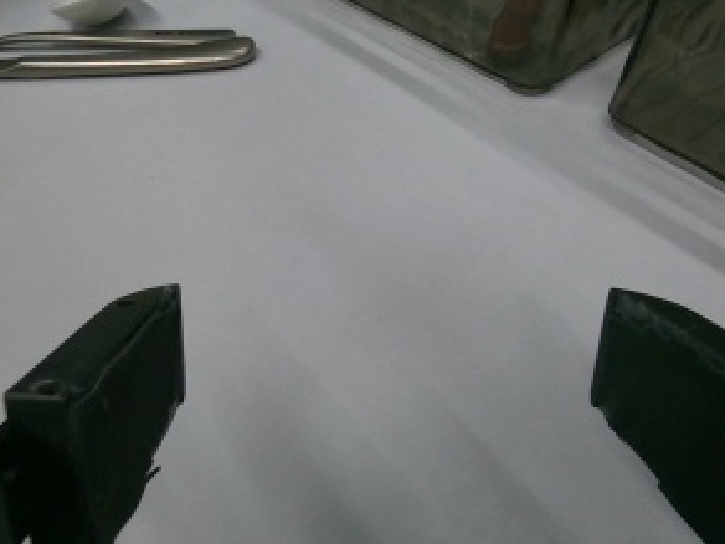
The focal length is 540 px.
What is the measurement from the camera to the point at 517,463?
0.126 m

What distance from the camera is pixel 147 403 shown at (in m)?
0.075

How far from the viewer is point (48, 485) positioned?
6.0cm

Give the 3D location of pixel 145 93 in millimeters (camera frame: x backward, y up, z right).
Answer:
(-229, 78, -94)

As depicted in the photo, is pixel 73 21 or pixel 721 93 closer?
pixel 721 93

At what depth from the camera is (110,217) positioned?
0.183m

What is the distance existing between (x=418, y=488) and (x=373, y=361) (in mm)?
34

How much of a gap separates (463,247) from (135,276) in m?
0.102

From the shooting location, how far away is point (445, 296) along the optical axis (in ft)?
0.511

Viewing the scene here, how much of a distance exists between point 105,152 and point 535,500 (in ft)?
0.618

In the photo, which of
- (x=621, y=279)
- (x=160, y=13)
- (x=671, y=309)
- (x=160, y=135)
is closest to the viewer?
(x=671, y=309)

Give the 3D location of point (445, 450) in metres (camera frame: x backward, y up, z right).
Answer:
(-0.128, -0.042, 0.019)

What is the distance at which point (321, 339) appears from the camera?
0.149 m

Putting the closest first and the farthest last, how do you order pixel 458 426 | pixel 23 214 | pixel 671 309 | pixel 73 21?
1. pixel 671 309
2. pixel 458 426
3. pixel 23 214
4. pixel 73 21

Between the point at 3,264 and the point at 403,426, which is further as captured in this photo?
the point at 3,264

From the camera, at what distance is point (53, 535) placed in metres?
0.062

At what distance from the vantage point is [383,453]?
0.421 feet

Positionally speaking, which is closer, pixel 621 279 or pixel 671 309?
pixel 671 309

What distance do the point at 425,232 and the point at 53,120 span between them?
0.166 metres

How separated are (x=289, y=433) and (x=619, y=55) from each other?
0.200 m

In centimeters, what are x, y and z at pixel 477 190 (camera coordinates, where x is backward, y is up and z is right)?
(-18.2, 2.7, 3.8)

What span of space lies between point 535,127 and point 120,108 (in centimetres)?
16.8

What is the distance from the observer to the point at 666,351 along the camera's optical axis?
0.259 ft
